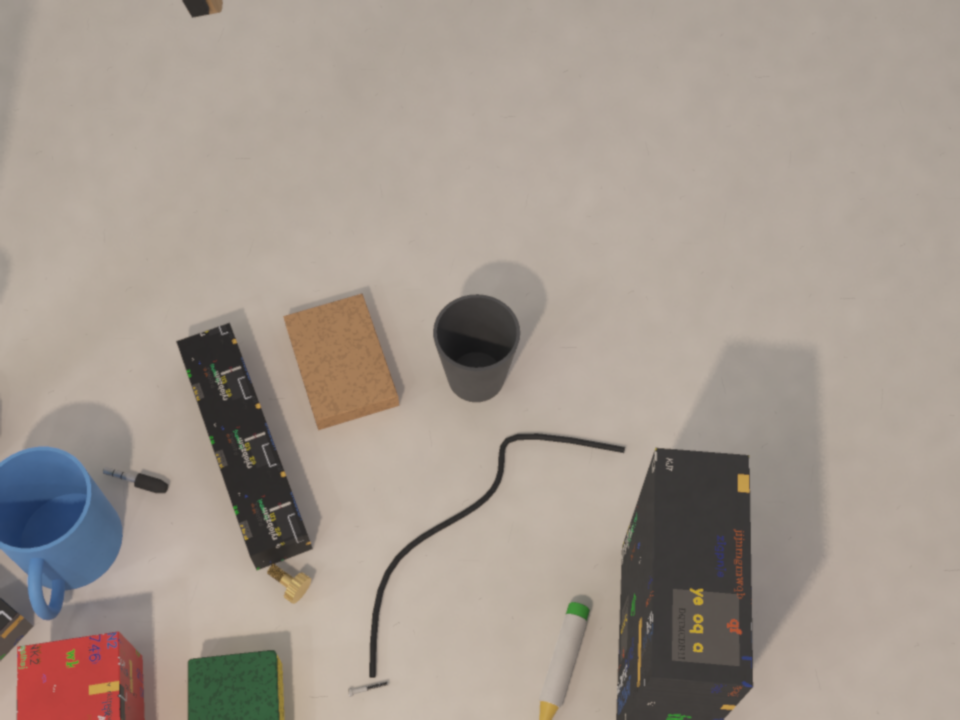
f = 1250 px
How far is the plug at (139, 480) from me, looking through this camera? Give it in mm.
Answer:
About 1014 mm.
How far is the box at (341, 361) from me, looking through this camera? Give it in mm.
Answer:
About 1055 mm.
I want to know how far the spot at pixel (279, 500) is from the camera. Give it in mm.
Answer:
About 980 mm.
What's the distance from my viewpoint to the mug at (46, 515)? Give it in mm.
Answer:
About 1008 mm.
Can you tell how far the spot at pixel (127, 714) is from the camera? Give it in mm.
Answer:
About 887 mm.
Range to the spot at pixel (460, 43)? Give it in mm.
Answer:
About 1241 mm.
